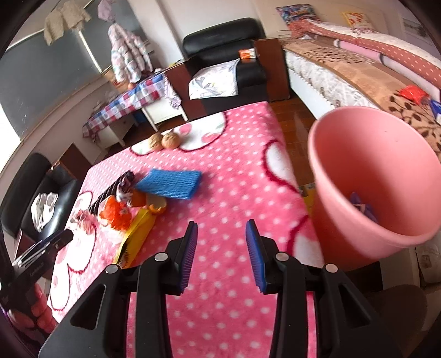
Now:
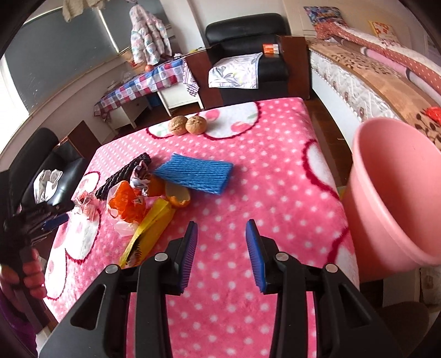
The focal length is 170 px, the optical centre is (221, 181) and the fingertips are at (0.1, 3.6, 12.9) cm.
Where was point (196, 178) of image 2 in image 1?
[170, 187]
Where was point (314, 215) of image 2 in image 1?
[272, 208]
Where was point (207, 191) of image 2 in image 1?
[179, 197]
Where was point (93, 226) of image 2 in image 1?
[90, 239]
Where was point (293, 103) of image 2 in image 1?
[258, 108]
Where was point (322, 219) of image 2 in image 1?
[279, 211]
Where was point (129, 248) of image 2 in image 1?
[119, 252]
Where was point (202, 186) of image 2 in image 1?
[174, 193]
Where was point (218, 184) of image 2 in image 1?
[188, 191]
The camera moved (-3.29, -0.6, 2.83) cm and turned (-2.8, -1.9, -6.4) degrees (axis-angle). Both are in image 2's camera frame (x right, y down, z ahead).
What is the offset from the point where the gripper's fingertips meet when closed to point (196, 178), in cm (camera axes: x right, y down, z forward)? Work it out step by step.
Match in image 1: (170, 187)
Lens distortion: too large to triangulate
Depth ≈ 19.6 cm
Right of the camera = (x - centre x) * depth / focal length = (196 - 221) * 19.6 / 170 = -2.9 cm
Down from the camera = (y - centre y) * depth / focal length = (178 - 181) * 19.6 / 170 = -0.3 cm
From the fingertips = (right, down, depth) - fingertips = (-2.9, -0.3, 19.6) - (0.1, 3.6, 12.9) = (-3.0, -3.9, 6.7) cm
Between the fingers? no
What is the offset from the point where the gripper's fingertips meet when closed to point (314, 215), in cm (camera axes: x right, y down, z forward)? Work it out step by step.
Match in image 1: (272, 208)
Lens distortion: too large to triangulate
Depth ≈ 14.4 cm
Right of the camera ≈ 9.0 cm
Down from the camera ≈ 3.3 cm
From the fingertips = (right, down, depth) - fingertips = (9.0, 3.3, 14.4) - (0.1, 3.6, 12.9) = (8.9, -0.3, 1.5) cm
Between the fingers? no
